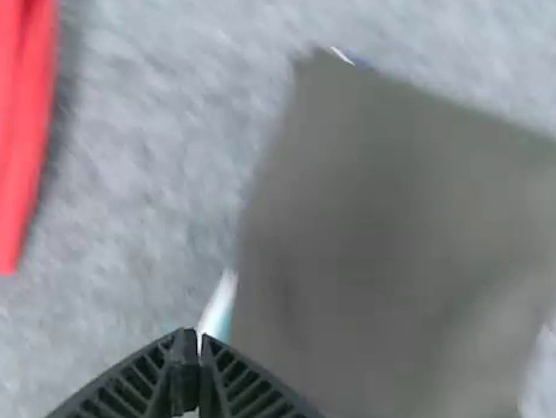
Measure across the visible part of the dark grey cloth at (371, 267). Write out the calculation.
Actual span ~ 13.9 cm
Opposite edges: (244, 224), (540, 325)
Apparent span = sqrt((540 - 244)**2 + (325 - 224)**2) = 313 px
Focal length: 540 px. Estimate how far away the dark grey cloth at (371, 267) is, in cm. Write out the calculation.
Depth = focal length * actual span / apparent span = 540 * 13.9 / 313 = 24.0 cm
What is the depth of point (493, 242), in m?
0.237
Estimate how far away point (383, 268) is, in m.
0.234
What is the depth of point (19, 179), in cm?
26.0
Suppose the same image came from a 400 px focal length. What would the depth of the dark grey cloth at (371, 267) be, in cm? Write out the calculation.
Depth = focal length * actual span / apparent span = 400 * 13.9 / 313 = 17.8 cm
